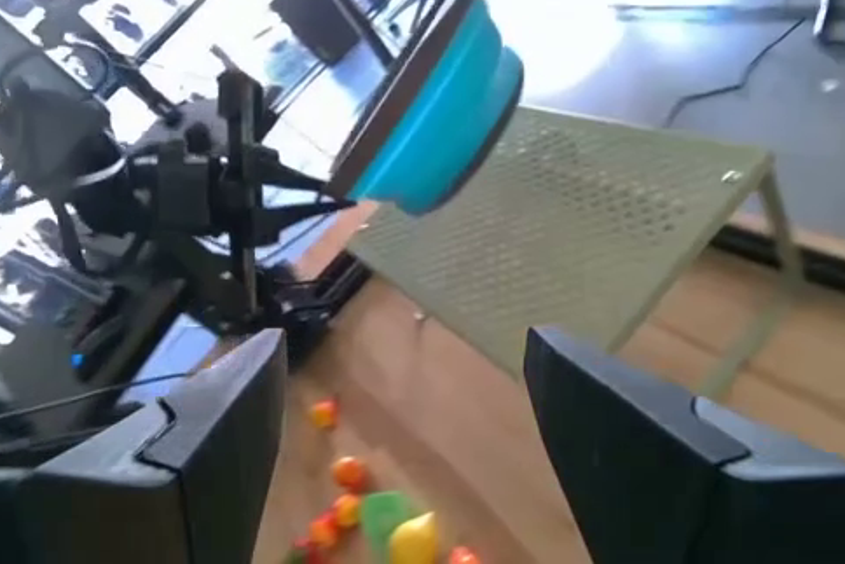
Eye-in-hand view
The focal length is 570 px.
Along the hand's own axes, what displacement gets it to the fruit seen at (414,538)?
3.5 cm right, 35.4 cm down, 27.5 cm forward
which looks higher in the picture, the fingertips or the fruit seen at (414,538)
the fingertips
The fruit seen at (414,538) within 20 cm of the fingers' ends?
no
